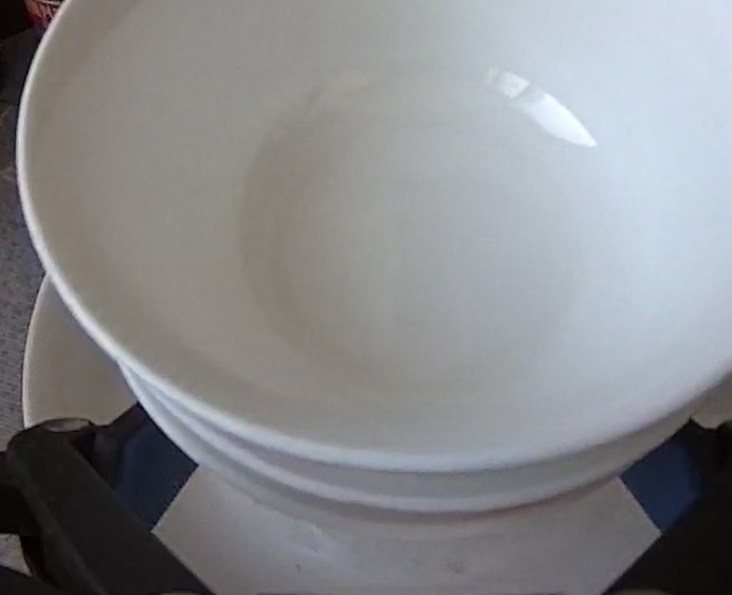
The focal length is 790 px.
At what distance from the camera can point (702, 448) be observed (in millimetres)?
100

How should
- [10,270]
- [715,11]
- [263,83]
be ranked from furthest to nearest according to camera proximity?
[10,270] → [263,83] → [715,11]

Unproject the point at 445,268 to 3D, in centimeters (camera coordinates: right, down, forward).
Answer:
(1.3, -0.5, 13.0)

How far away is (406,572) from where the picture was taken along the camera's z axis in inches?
6.76

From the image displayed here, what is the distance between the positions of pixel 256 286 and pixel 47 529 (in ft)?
0.189

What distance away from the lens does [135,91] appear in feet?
0.379

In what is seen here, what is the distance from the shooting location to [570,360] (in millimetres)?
116

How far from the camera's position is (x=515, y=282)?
0.128m

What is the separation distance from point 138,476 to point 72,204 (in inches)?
1.52

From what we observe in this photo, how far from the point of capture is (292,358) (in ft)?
0.391

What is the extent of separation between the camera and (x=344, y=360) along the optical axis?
0.122 meters

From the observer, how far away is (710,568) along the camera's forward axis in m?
0.068

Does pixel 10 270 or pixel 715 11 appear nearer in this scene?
pixel 715 11

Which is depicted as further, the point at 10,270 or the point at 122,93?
the point at 10,270

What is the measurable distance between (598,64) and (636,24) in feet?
0.036

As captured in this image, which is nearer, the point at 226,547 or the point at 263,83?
the point at 263,83

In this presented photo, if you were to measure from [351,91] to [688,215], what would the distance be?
0.065 metres

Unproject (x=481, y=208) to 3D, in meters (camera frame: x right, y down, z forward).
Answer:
(0.020, -0.015, 0.135)

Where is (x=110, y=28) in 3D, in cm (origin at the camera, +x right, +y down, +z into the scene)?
(-4.0, -4.0, 11.1)

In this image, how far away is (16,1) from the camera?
28.3 centimetres

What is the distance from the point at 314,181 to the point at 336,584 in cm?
9.8

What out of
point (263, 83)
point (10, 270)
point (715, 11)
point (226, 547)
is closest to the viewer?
point (715, 11)

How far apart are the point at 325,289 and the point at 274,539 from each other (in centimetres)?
8.7
